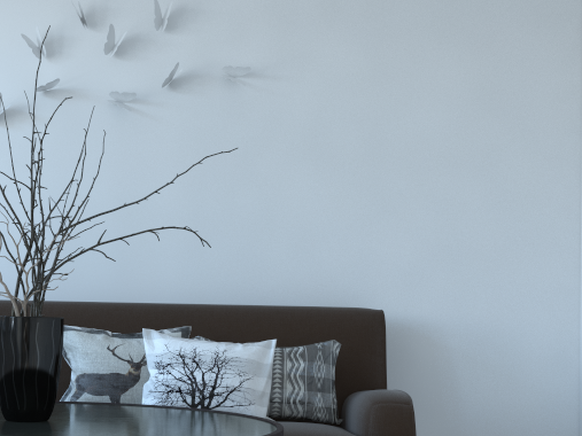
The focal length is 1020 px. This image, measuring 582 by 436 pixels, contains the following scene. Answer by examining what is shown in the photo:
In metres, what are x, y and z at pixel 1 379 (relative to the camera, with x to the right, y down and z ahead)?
(-0.73, 0.41, 2.51)

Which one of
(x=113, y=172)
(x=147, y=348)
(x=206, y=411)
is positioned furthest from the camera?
(x=113, y=172)

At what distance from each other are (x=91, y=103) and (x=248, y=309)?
1.03 metres

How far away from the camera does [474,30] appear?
4.08 m

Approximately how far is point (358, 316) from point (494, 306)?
59cm

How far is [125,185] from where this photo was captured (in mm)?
3923

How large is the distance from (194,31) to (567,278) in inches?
67.6

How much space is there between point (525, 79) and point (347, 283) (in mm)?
1041

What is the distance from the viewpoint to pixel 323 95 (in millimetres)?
4010

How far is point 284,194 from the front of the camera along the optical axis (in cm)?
396

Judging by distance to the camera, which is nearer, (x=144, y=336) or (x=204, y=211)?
(x=144, y=336)

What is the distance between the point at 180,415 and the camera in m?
2.83

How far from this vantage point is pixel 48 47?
396 centimetres

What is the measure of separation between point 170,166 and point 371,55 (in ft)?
2.91

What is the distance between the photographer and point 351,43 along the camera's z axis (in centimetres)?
404

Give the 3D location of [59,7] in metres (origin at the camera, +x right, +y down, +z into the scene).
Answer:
(-0.91, -0.82, 3.98)

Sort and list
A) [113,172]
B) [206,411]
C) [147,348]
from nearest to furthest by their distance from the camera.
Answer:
[206,411], [147,348], [113,172]

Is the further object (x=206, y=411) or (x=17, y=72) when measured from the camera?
(x=17, y=72)

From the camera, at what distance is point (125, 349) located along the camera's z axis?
11.1ft

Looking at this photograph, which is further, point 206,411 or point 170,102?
point 170,102

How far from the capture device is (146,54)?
3.98 m

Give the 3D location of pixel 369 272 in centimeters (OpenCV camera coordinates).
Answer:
(30, 21, 395)

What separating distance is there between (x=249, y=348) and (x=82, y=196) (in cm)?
100
